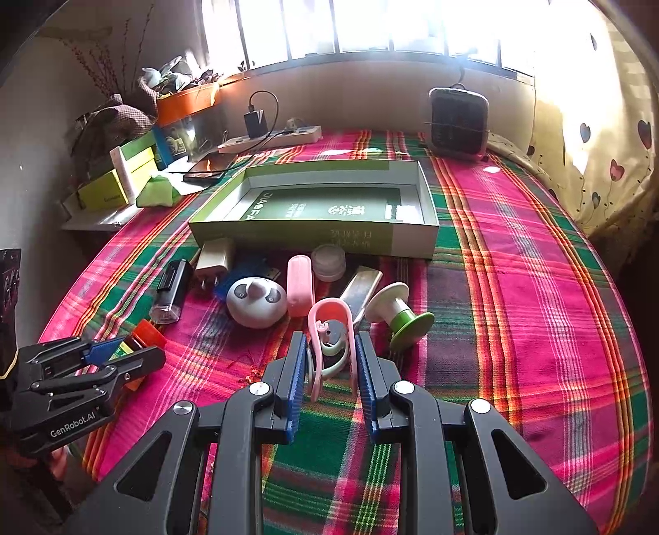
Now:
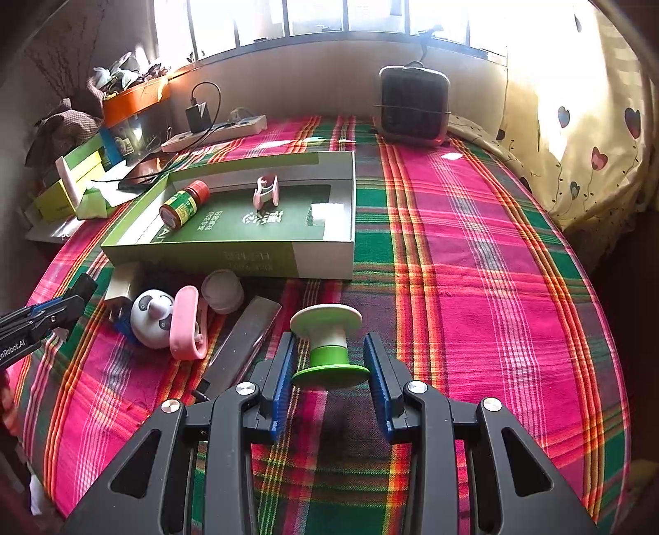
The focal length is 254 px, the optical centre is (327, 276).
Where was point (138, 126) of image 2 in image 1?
[192, 128]
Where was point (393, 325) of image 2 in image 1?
[467, 291]
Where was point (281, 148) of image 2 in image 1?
[344, 155]
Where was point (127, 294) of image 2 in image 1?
[223, 264]
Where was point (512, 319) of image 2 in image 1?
[550, 292]
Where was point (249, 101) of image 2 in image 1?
[300, 112]
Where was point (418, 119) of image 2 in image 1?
[462, 136]
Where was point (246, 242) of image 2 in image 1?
[355, 221]
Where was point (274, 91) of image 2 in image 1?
[326, 104]
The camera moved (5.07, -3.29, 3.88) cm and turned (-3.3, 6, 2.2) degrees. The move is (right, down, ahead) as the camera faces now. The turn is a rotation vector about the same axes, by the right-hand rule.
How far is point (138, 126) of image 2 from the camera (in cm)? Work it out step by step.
Match in image 1: (192, 128)
Lens distortion: too large to triangulate
Depth by eye ≈ 44.5 cm
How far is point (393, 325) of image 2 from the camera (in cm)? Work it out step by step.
Match in image 1: (467, 291)
Lens distortion: too large to triangulate
Depth by eye ≈ 15.0 cm
